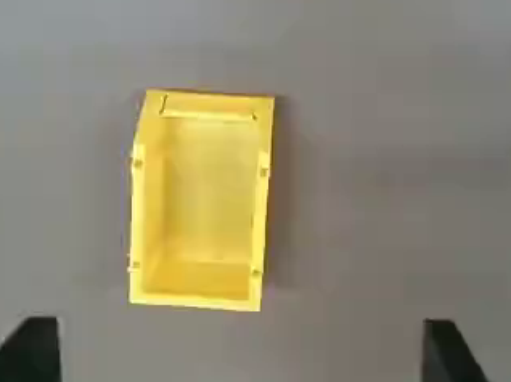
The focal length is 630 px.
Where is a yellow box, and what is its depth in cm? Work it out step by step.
Pixel: (201, 150)
Edges: (192, 306), (205, 93)
Span in the image = √((205 − 192)² + (306 − 93)²) = 213 px
Physical span ≈ 18.8 cm
Depth = focal length × physical span ÷ span in the image = 630 × 18.8 ÷ 213 = 55.6 cm
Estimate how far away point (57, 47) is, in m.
0.574
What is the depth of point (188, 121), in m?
0.582
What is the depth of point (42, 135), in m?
0.588
